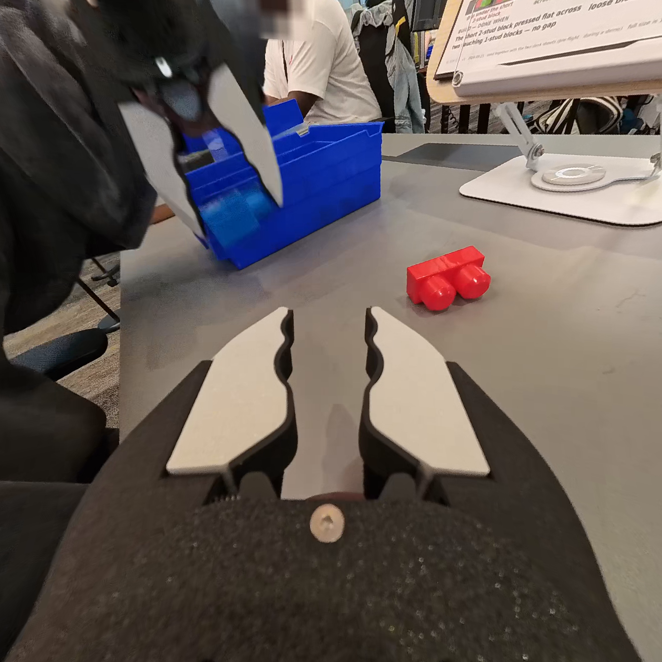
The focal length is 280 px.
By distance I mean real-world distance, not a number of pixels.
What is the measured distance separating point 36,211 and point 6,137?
6.4cm

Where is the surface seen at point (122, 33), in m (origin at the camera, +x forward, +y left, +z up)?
(0.169, 0.127, 0.181)

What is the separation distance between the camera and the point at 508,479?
0.060 m

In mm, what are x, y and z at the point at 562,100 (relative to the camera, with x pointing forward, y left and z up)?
(2040, -1701, 1690)

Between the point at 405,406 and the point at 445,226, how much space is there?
13.32 inches

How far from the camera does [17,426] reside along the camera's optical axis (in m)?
0.216

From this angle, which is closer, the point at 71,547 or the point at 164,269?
the point at 71,547

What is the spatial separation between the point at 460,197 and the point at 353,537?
460 millimetres

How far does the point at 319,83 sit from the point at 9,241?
3.917 ft

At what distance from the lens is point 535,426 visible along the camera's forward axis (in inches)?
6.40

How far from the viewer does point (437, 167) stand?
511 millimetres

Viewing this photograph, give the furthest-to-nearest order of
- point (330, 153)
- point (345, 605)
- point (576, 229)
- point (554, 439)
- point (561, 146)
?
point (561, 146)
point (330, 153)
point (576, 229)
point (554, 439)
point (345, 605)

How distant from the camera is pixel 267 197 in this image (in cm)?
24.1

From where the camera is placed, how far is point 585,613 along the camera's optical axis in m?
0.043

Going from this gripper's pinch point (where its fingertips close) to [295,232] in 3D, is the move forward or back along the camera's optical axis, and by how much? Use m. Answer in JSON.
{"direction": "forward", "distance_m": 0.265}

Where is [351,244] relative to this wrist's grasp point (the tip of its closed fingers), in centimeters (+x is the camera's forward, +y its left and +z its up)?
(23.1, -2.9, 10.7)

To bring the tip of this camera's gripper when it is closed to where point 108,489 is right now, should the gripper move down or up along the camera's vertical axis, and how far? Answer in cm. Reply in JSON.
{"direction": "down", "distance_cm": 4.2}

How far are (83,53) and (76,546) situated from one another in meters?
0.267

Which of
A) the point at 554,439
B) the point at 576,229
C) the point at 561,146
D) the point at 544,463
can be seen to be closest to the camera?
the point at 544,463

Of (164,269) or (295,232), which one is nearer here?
(295,232)

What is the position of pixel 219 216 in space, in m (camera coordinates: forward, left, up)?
(0.230, 0.092, 0.095)

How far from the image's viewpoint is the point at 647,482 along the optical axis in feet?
0.439

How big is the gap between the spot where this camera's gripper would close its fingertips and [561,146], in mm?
563

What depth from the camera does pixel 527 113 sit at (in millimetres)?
2700

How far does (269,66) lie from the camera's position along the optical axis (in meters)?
1.172

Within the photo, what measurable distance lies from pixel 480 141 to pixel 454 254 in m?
0.475

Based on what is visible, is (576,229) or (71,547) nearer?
(71,547)
